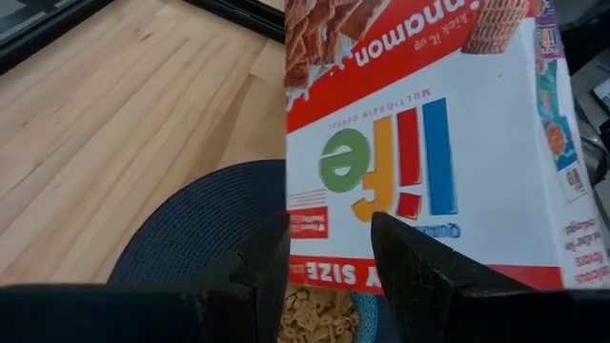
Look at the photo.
For the log: distance between the point at x=273, y=262 and the point at x=241, y=202? In centimeters, please. Just the number.
30.7

Using depth, how far is the point at x=417, y=74 from the point at x=202, y=183? In centimeters, please. Just the number.
27.2

the depth at the point at x=435, y=188? In centimeters, please. Just the number.
18.0

I need to know: is the point at x=241, y=202 nearer the camera than the point at x=490, y=218 is? Write 1 for yes and 0 for no.
0

